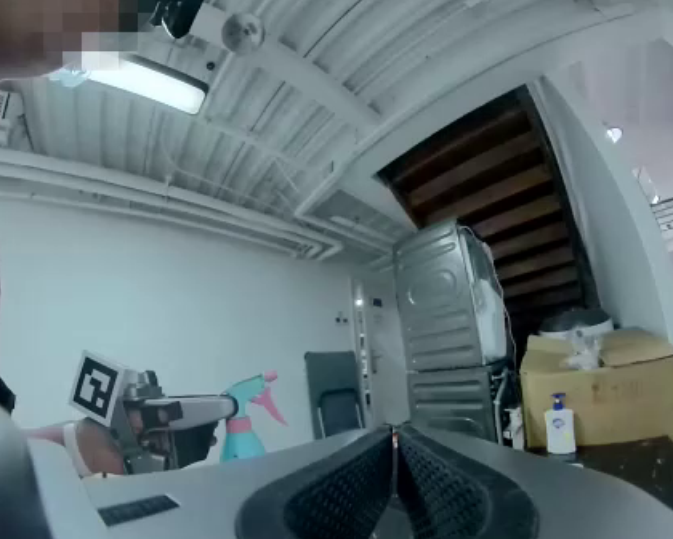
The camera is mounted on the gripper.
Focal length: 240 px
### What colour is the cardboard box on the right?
The cardboard box is brown.

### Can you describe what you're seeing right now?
I see a white-walled room with pipes along the ceiling, stacked grey metal appliances near a wooden staircase, a cardboard box, a couple of bottles, and a gripper in front of me.

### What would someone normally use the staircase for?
Going up or down between floors.

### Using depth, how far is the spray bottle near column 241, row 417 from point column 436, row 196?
210 centimeters

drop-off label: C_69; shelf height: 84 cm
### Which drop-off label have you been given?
The drop-off label is C_69.

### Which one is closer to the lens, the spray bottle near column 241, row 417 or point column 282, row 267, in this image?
The spray bottle near column 241, row 417

